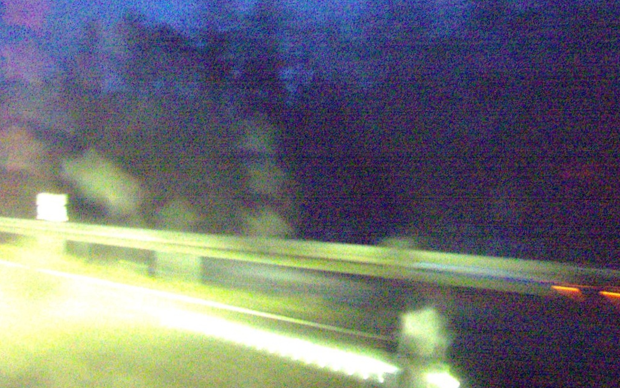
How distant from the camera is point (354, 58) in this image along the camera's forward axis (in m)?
35.2

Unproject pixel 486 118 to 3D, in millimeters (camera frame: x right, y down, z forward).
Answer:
(12049, -4978, 40766)

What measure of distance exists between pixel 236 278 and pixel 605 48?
24.3m

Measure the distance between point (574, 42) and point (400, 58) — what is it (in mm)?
10125

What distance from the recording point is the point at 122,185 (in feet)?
224

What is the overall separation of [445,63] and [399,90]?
343cm

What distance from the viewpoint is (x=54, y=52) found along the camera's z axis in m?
50.8

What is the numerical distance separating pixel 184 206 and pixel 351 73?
2055 centimetres

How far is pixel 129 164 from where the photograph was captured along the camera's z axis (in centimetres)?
6327

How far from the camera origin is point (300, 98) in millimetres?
47503

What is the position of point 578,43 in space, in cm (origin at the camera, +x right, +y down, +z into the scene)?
(1586, -863, 3519)

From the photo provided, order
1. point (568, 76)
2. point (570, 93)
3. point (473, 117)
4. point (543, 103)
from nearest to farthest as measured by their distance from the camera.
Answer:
point (570, 93)
point (543, 103)
point (568, 76)
point (473, 117)

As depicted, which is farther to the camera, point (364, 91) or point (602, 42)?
point (364, 91)

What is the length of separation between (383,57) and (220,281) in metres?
17.8

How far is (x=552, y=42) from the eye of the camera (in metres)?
36.2

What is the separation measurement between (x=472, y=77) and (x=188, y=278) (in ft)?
80.0

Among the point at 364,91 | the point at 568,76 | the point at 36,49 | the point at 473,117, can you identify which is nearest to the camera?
the point at 568,76

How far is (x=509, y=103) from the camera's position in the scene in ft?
116

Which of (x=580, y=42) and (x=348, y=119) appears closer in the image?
(x=580, y=42)

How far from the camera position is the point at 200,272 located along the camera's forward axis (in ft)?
107

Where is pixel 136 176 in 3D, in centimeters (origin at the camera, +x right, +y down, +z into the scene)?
(-1791, -181, 6130)

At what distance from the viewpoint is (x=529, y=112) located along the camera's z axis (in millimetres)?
34613

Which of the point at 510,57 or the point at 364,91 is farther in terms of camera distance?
the point at 364,91
